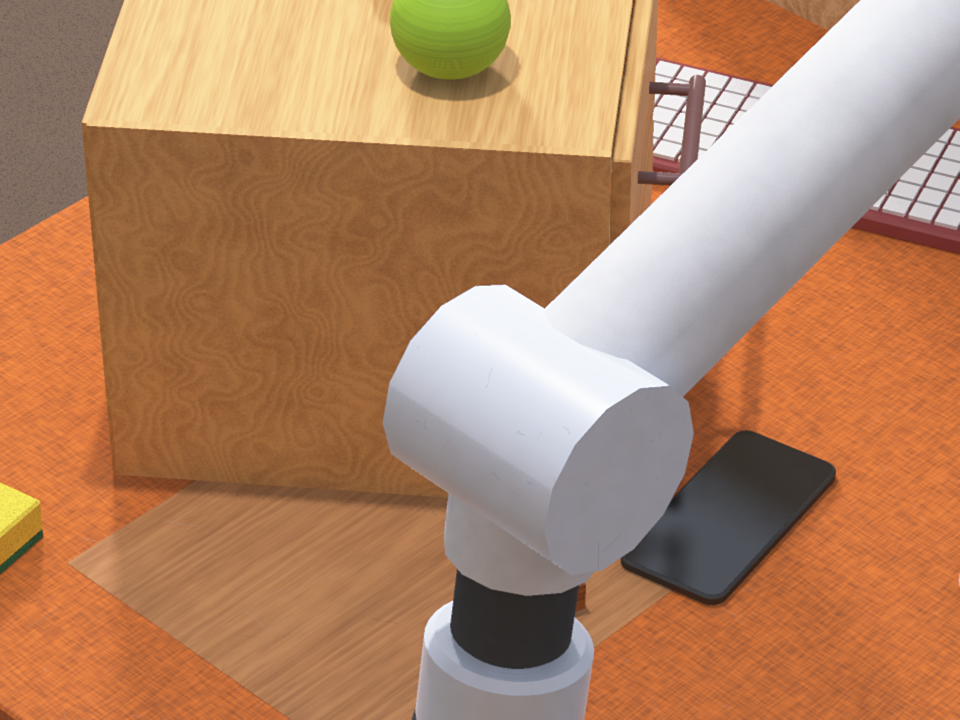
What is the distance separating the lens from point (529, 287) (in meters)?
2.13

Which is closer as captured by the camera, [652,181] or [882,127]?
[882,127]

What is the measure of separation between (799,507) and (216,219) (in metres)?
0.41

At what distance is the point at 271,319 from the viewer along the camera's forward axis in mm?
2170

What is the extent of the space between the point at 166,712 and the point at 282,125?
1.161 feet

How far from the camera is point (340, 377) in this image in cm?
219.3

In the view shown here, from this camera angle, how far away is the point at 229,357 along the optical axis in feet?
7.19

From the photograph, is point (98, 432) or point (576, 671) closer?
point (576, 671)

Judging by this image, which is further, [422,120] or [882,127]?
[422,120]

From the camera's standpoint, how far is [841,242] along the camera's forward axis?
96.69 inches

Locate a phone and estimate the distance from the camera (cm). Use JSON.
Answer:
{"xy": [730, 517], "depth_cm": 221.5}

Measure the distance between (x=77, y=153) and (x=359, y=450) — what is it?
1586mm

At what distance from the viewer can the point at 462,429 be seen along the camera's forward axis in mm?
1640

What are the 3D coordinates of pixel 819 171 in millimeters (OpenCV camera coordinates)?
(163, -90, 1698)

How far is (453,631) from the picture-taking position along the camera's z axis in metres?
1.73

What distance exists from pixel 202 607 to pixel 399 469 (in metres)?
0.16

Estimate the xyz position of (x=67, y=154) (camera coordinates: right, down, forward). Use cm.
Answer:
(-43.7, -21.8, 374.8)

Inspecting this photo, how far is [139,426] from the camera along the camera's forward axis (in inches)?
88.01
